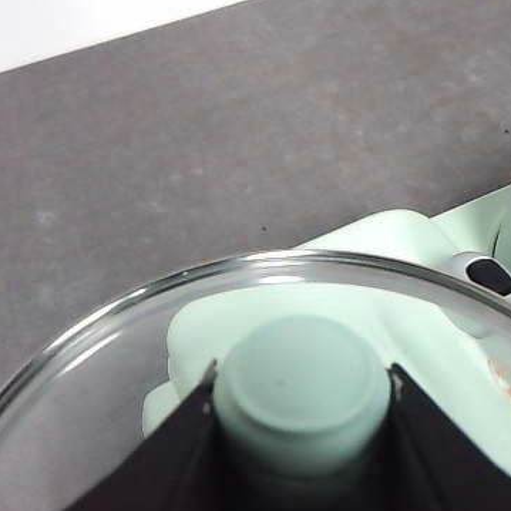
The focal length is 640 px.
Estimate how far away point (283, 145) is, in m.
0.535
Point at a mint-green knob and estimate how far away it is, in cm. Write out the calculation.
Pixel: (301, 387)
Opposite edges: (226, 436), (379, 359)
Apparent size = √((379 − 226)² + (436 − 359)²) = 171 px
True size ≈ 2.8 cm
Depth = focal length × true size / apparent size = 640 × 2.8 / 171 = 10.5 cm
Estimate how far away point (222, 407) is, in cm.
10.1
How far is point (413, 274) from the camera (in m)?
0.186
